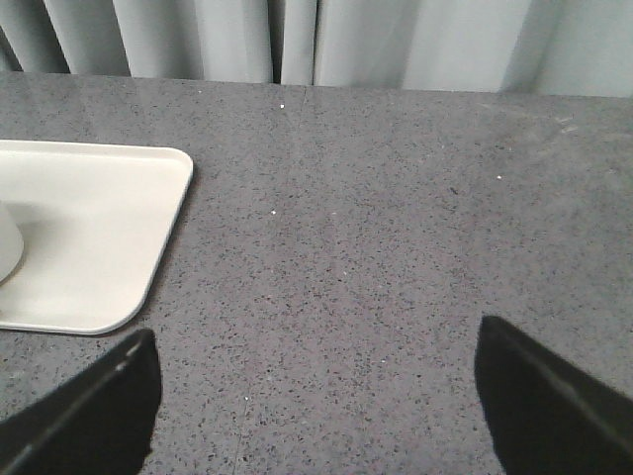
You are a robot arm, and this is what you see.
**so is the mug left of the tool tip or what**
Yes.

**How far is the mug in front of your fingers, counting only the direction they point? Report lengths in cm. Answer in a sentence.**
I'd say 28.2 centimetres.

